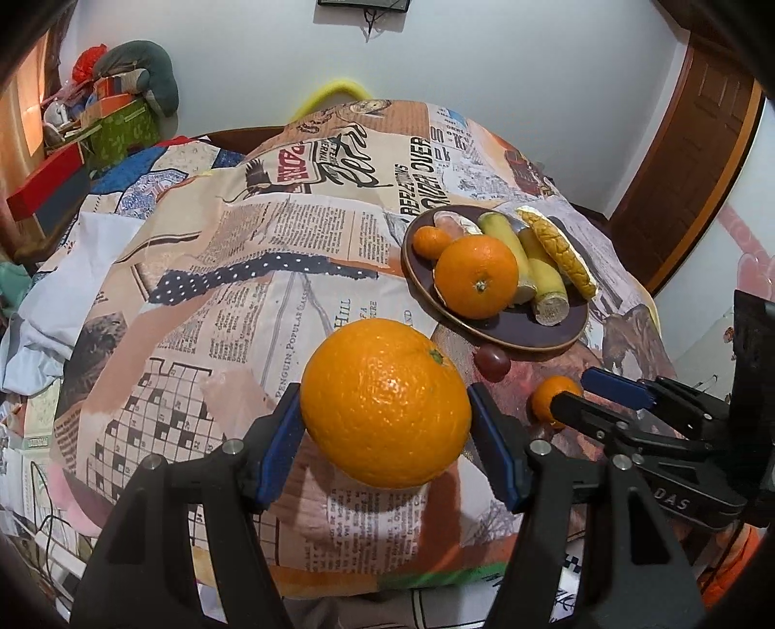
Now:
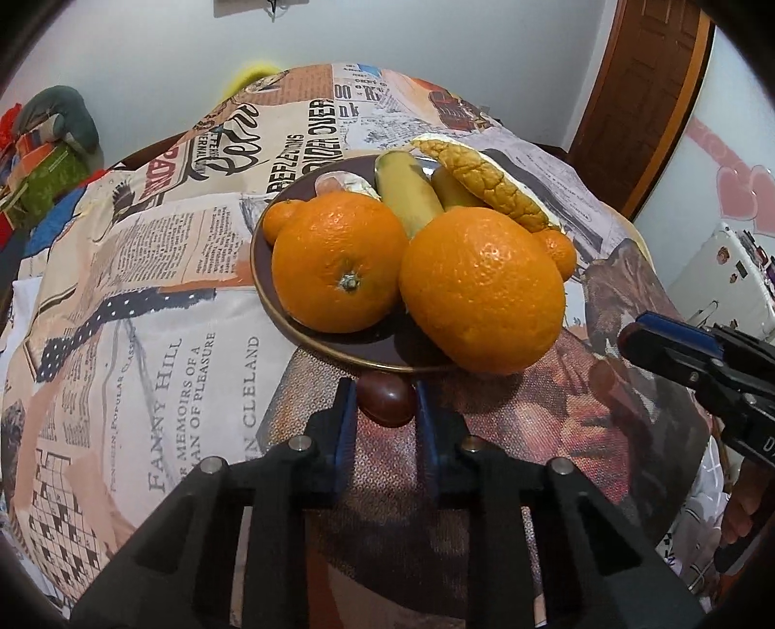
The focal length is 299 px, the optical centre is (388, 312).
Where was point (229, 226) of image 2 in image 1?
[376, 230]
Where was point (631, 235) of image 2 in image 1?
[646, 302]
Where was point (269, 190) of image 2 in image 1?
[402, 211]
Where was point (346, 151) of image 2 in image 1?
[448, 193]
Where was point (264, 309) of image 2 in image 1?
[412, 295]
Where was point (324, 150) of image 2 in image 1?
[431, 188]
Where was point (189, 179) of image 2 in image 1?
[328, 180]
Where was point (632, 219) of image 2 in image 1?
[656, 291]
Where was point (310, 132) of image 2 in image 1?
[413, 166]
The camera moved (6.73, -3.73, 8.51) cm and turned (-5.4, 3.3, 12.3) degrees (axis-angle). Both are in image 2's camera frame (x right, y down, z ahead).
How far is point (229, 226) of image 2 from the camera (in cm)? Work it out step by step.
Match in image 1: (376, 230)
Lens distortion: too large to triangulate
Depth ≈ 18.4 cm
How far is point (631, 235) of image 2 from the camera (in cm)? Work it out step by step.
Match in image 1: (646, 302)
Lens distortion: too large to triangulate
Depth ≈ 29.5 cm
